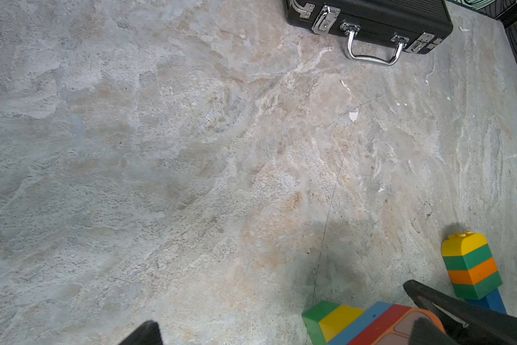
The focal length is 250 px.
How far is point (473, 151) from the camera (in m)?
0.479
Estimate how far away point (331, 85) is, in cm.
38.3
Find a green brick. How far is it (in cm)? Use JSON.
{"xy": [326, 307], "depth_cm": 26.9}
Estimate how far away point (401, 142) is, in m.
0.410
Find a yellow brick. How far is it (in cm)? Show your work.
Location: (460, 243)
Opposite edges: (442, 252), (482, 234)
Size in the image = √((482 - 442)² + (252 - 234)²) = 44 px
Physical size ≈ 6.4 cm
Distance = focal length · physical size / size in the image = 250 · 6.4 / 44 = 36.4 cm
